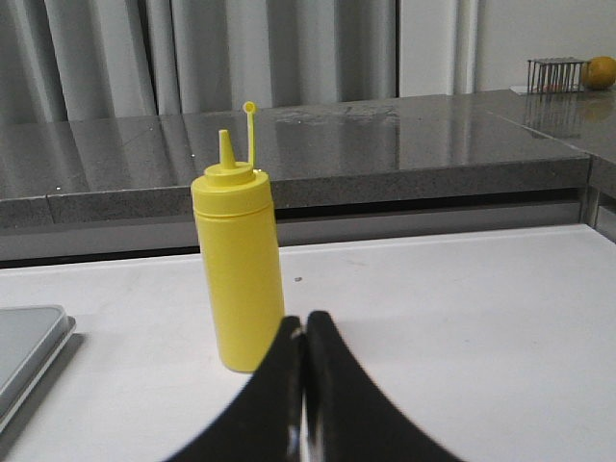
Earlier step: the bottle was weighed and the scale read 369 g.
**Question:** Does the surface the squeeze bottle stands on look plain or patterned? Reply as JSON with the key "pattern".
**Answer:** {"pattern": "plain"}

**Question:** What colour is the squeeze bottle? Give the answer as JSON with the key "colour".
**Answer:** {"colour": "yellow"}

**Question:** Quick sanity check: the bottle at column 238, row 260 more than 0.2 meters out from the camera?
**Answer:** yes

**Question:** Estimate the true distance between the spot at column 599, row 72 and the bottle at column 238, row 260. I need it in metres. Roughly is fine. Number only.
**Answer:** 0.93

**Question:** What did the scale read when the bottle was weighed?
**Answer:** 369 g

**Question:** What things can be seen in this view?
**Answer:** There is a squeeze bottle on a counter, a flat grey object at the left edge, a raised dark ledge, a rounded orange object at the right edge, and dark gripper tips at the bottom.

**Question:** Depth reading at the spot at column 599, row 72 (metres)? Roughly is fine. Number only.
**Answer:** 0.95

